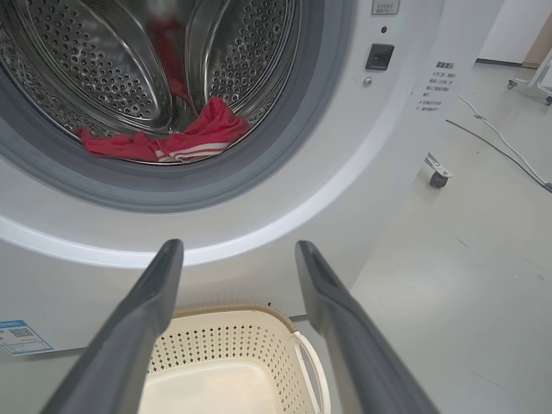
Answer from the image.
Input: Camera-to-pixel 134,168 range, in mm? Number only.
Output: 295
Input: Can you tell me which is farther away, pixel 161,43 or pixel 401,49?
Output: pixel 161,43
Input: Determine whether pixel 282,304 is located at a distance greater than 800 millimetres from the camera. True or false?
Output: False.
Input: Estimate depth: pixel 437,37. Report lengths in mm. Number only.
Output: 223
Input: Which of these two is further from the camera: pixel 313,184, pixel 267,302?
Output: pixel 267,302
